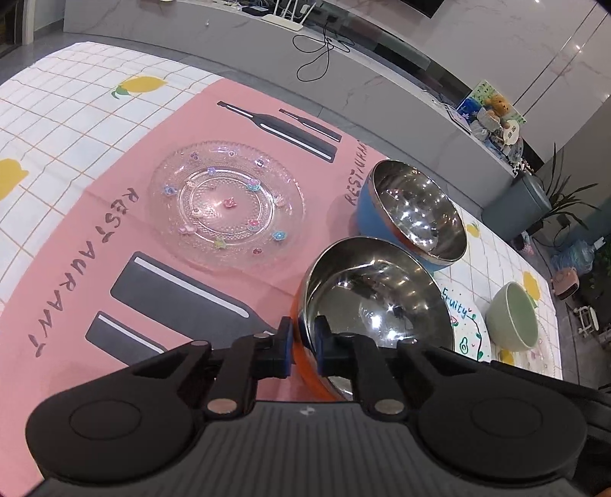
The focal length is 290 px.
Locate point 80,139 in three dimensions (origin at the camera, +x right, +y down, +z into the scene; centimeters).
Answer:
(-25.5, -13.1, 22.5)

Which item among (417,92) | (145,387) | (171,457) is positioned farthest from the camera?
(417,92)

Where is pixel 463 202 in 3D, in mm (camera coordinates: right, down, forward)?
(885, -303, 1423)

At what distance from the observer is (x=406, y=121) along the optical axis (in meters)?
1.26

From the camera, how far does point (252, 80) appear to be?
1.21 meters

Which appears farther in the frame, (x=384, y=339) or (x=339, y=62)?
(x=339, y=62)

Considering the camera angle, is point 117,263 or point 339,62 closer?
point 117,263

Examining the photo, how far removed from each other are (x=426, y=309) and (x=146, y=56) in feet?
1.84

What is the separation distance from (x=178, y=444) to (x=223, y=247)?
0.20 meters

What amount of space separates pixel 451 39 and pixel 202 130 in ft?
4.95

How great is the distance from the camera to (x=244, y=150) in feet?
1.01

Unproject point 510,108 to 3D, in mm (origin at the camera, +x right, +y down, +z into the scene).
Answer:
(1176, -852, 1161)

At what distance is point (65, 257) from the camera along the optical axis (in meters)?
0.17

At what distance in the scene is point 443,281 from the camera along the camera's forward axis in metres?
0.33

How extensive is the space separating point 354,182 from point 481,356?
0.28 metres

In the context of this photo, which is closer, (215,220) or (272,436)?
(272,436)

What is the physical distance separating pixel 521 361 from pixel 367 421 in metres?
0.45

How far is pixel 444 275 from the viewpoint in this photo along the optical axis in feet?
1.13

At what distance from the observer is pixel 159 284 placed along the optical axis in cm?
19.9

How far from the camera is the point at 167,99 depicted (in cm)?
30.7

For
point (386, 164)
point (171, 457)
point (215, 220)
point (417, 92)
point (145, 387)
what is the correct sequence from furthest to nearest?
point (417, 92) → point (386, 164) → point (215, 220) → point (145, 387) → point (171, 457)

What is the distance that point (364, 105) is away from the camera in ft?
4.12

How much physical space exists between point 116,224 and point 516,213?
167.9 centimetres
